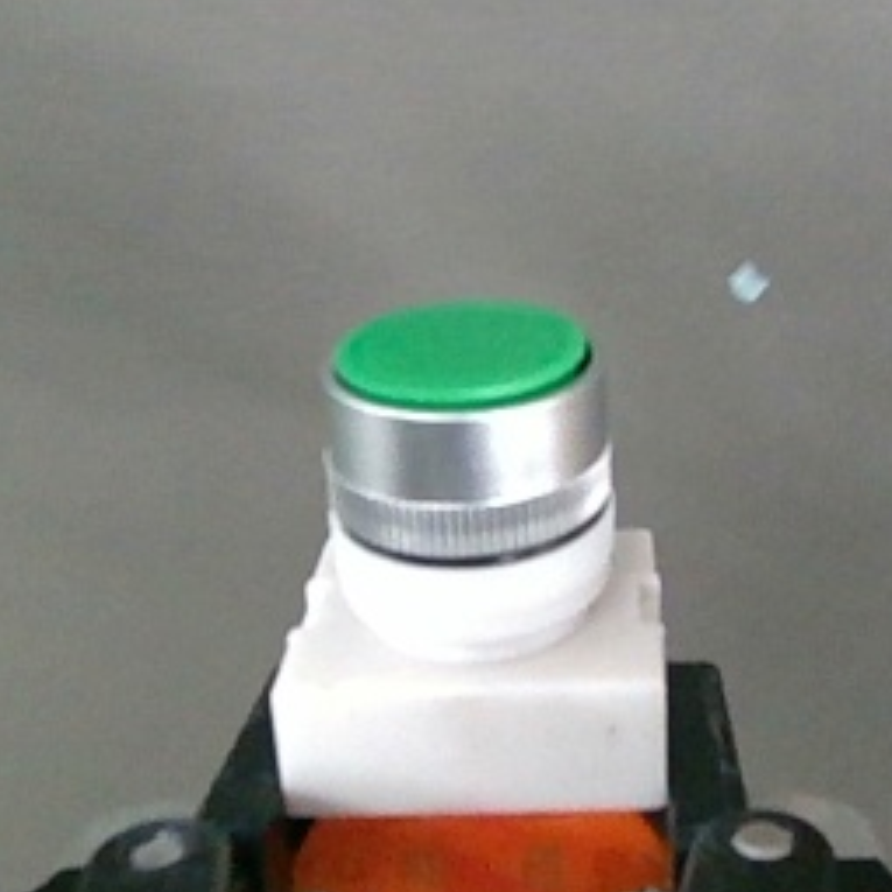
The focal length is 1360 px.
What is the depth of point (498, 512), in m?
0.12
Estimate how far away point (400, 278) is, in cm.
26.2
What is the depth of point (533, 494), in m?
0.12
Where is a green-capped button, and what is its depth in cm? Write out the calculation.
Pixel: (452, 358)
Endpoints: (334, 356), (585, 356)
Apparent size = 585 − 334 = 251 px
Actual size ≈ 2.5 cm
Distance from the camera = focal length × actual size / apparent size = 1360 × 2.5 / 251 = 13.5 cm
